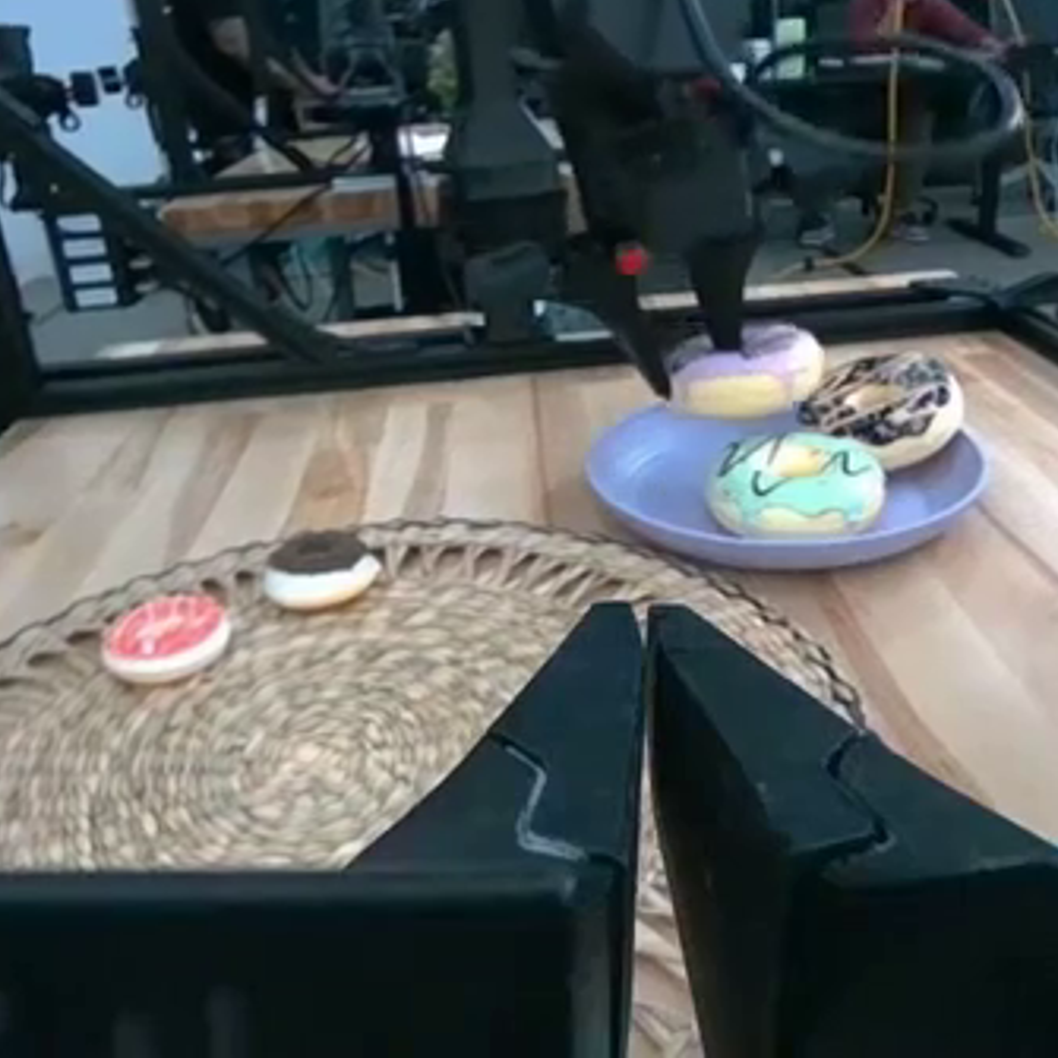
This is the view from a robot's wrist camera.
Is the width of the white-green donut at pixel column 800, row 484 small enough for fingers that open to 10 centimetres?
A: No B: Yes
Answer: B
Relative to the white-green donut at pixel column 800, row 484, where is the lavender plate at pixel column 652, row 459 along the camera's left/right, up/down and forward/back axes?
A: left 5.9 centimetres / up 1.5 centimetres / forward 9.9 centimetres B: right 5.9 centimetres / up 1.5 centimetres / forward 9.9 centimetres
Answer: A
